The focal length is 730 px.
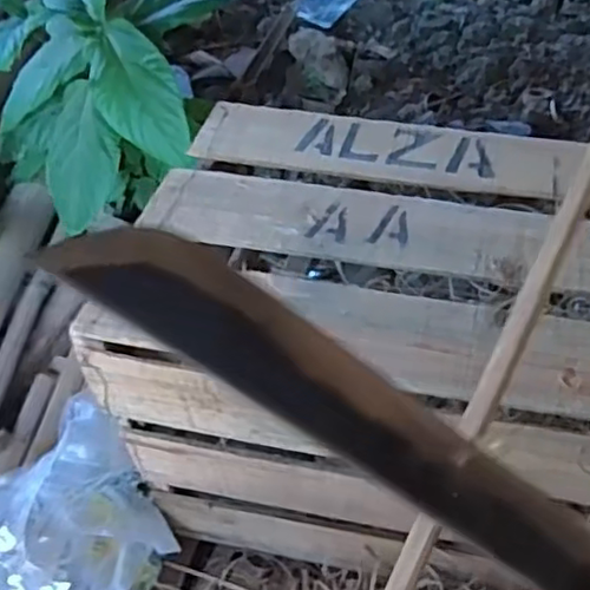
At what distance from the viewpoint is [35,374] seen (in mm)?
1026

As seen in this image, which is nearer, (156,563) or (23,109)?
(156,563)

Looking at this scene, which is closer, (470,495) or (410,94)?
(470,495)

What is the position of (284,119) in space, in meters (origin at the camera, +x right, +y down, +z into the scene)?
(-0.009, -0.188, 0.787)

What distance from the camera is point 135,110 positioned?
101.5cm

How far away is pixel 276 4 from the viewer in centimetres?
170.9

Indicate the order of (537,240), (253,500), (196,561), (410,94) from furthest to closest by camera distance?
(410,94) → (196,561) → (253,500) → (537,240)

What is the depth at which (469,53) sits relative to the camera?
5.004 feet

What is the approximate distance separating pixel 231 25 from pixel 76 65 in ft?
2.387

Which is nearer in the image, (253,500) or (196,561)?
(253,500)

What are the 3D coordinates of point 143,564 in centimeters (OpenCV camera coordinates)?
(-15.2, 27.4, 75.8)

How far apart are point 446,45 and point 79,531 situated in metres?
1.244

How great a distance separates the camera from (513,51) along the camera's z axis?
4.953 feet

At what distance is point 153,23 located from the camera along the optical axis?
1075 mm

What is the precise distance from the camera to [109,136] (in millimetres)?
1040

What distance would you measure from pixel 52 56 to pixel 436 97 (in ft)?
2.418

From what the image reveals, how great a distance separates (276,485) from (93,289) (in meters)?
0.491

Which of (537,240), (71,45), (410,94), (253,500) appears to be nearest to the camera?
(537,240)

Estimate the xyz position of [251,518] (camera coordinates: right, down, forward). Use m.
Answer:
(-0.046, 0.249, 0.821)

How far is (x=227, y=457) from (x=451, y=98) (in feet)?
3.325

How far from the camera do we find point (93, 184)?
3.500 ft

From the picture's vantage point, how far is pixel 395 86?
4.951 ft

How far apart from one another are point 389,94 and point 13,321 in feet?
2.825
